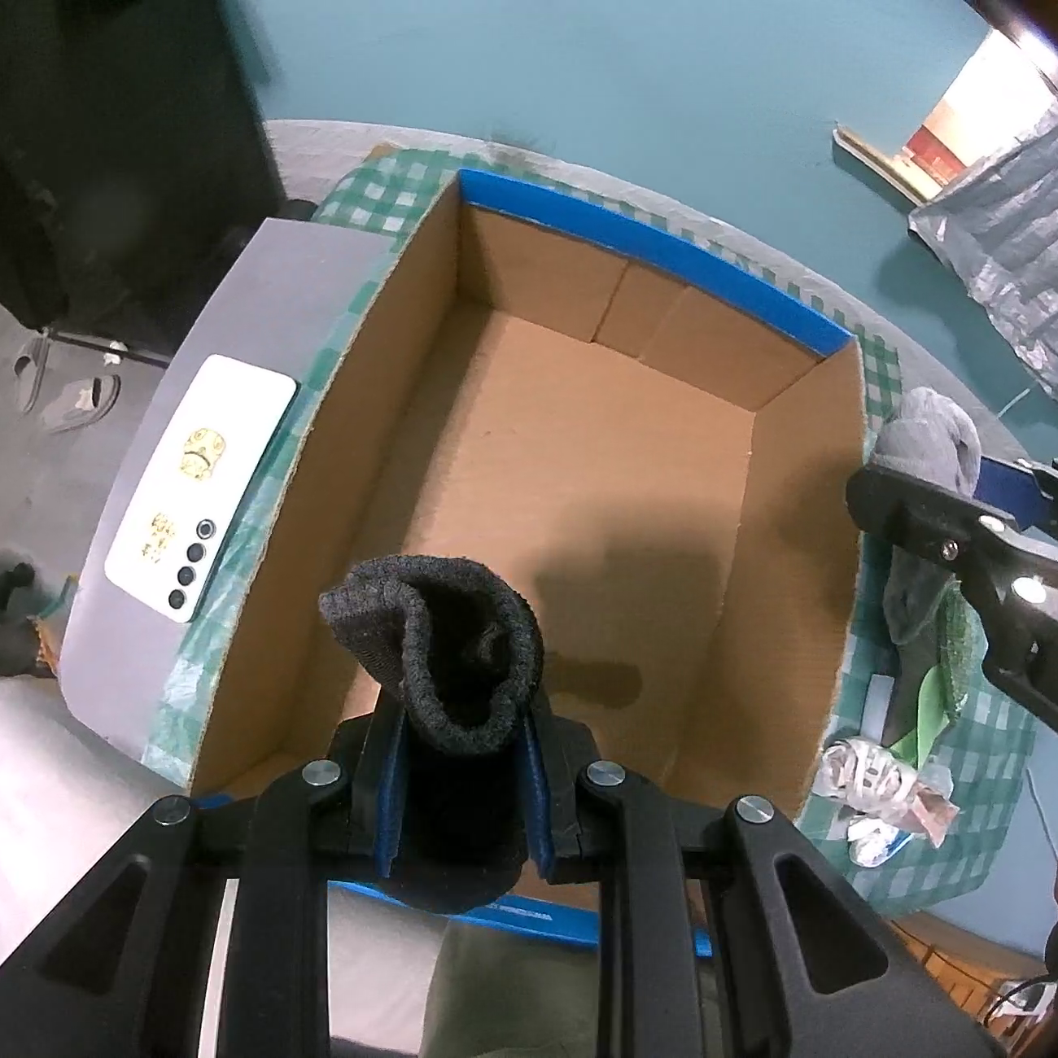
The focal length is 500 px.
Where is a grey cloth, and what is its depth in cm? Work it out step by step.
Location: (441, 633)
Edges: (376, 558), (517, 720)
Size in the image = √((517 - 376)² + (720 - 558)²) = 215 px
Actual size ≈ 4.4 cm
Depth = focal length · actual size / size in the image = 500 · 4.4 / 215 = 10.2 cm
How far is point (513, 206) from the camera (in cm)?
20.5
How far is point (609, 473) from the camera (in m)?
0.282
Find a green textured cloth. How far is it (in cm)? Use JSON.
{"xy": [386, 192], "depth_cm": 71.4}
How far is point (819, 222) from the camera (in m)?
0.550
